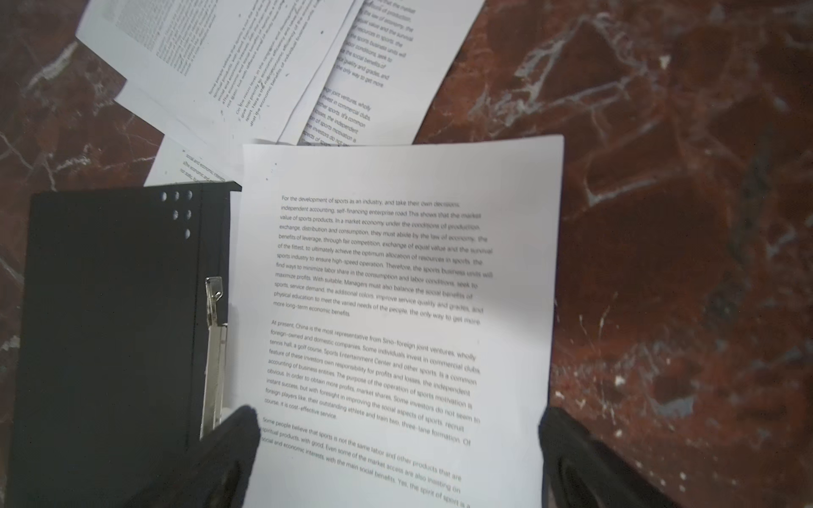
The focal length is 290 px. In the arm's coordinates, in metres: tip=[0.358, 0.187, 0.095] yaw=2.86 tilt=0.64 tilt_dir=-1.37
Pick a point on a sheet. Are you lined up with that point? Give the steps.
Sheet: at (391, 316)
Spot straight below the gripper: (437, 358)
Offset right in the image ~ -0.029 m
Offset up in the image ~ 0.022 m
Image right, in the arm's axes = (cos(yaw), sin(yaw)) = (cos(2.86), sin(2.86)) = (-0.961, 0.278)
Image up, in the arm's axes = (-sin(yaw), cos(yaw)) = (-0.278, -0.961)
Move = offset right * image right + offset up * image up = -0.029 * (-0.961, 0.278) + 0.022 * (-0.278, -0.961) = (0.022, -0.029) m
Target = tip + move = (0.358, 0.187) + (0.022, -0.029) = (0.380, 0.158) m
Length of the move = sqrt(0.022**2 + (-0.029)**2) = 0.036 m
Lined up (within 0.02 m)? 0.036 >= 0.02, so no
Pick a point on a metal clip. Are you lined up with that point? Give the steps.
Metal clip: at (218, 330)
Spot straight below the gripper: (437, 358)
Offset right in the image ~ -0.159 m
Offset up in the image ~ 0.009 m
Image right, in the arm's axes = (cos(yaw), sin(yaw)) = (cos(2.86), sin(2.86)) = (-0.961, 0.278)
Image up, in the arm's axes = (-sin(yaw), cos(yaw)) = (-0.278, -0.961)
Move = offset right * image right + offset up * image up = -0.159 * (-0.961, 0.278) + 0.009 * (-0.278, -0.961) = (0.150, -0.053) m
Target = tip + move = (0.358, 0.187) + (0.150, -0.053) = (0.508, 0.134) m
Length of the move = sqrt(0.150**2 + (-0.053)**2) = 0.159 m
Lined up (within 0.02 m)? 0.159 >= 0.02, so no
